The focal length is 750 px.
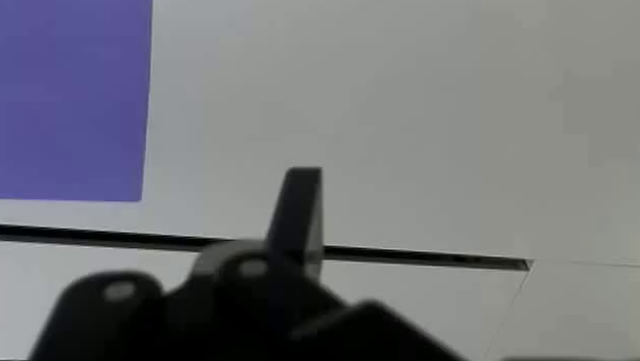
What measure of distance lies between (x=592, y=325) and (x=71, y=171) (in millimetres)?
632

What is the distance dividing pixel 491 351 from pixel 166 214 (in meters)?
0.441

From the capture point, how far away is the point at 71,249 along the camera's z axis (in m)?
0.716

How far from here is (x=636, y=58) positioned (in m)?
0.676

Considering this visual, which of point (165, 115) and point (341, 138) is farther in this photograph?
point (341, 138)

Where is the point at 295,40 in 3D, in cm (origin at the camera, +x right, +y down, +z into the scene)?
(-2.0, -11.5, 61.5)

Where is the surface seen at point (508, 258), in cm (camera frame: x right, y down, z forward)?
(20.7, 8.6, 82.0)

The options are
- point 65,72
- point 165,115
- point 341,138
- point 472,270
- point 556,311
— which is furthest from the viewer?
point 556,311

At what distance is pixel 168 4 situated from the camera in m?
0.579

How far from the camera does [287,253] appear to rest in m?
0.127

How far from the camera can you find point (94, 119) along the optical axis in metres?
0.632

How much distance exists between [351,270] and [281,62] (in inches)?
10.23

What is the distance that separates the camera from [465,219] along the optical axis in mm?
772

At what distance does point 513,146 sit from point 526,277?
19.2 centimetres

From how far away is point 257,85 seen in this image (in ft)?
2.088

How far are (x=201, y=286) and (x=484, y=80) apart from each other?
58.0cm

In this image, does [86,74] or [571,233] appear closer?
[86,74]

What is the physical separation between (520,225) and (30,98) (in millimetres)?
488

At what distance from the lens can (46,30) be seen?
1.897 ft

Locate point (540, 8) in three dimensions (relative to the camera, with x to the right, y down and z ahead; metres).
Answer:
(0.190, -0.148, 0.627)

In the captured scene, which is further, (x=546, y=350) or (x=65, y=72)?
(x=546, y=350)

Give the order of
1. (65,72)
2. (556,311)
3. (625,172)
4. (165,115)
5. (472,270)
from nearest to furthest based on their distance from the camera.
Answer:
(65,72)
(165,115)
(625,172)
(472,270)
(556,311)

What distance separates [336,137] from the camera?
26.85 inches
